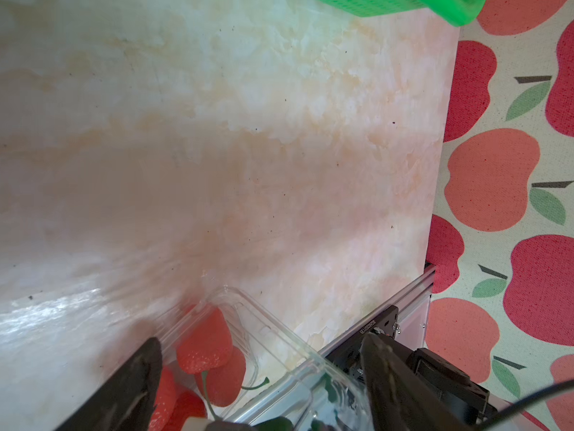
Side offset from my fingertips to the glossy red strawberry at (203, 352)?
Options: left: 4 cm | right: 4 cm
Answer: left: 4 cm
How far do the arm's fingertips sit from the container at (465, 14)?
Options: 26 cm | 17 cm
Answer: 26 cm
Along the approach direction, how far is the glossy red strawberry at (203, 352) past the fingertips?
Options: 3 cm | 5 cm
Answer: 5 cm
To aim at the glossy red strawberry at (203, 352), must I shift up or down in what my camera sees?
Options: down | up
Answer: down
